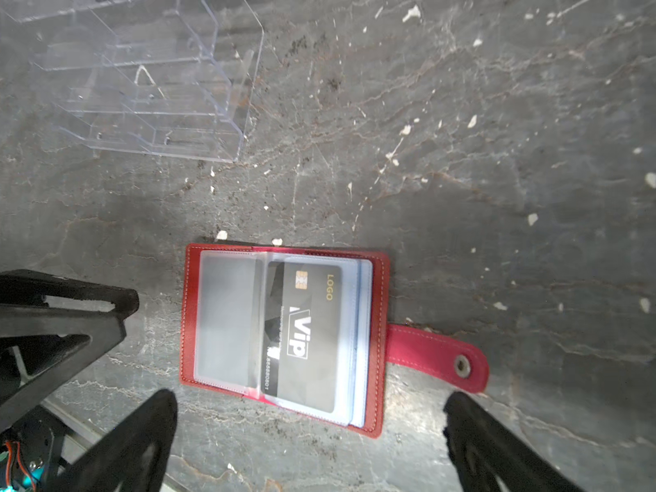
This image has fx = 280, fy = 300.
(1) In this picture, how far from the camera is pixel column 38, row 251?
1) 11.7 inches
2) 35.3 inches
3) 6.8 inches
4) 20.4 inches
Solution: 1
(2) In this picture, how far from the camera is pixel column 439, row 475?
1) 2.6 inches
2) 6.4 inches
3) 4.1 inches
Solution: 2
(3) In this picture, how far from the camera is pixel column 632, row 276?
1) 5.6 inches
2) 1.8 inches
3) 3.2 inches
Solution: 1
(4) In this picture, how far from the camera is pixel column 464, row 259?
1) 6.5 inches
2) 9.6 inches
3) 14.2 inches
Solution: 1
(5) In this picture, how far from the camera is pixel column 237, row 361?
1) 21.6 inches
2) 13.0 inches
3) 4.7 inches
4) 7.8 inches
Solution: 4
(6) In this picture, how far from the camera is pixel column 108, row 265?
1) 10.2 inches
2) 17.5 inches
Solution: 1
(7) Can you tell how far pixel column 489, row 309 is from the camera?
1) 13.5 inches
2) 28.8 inches
3) 6.3 inches
Solution: 3
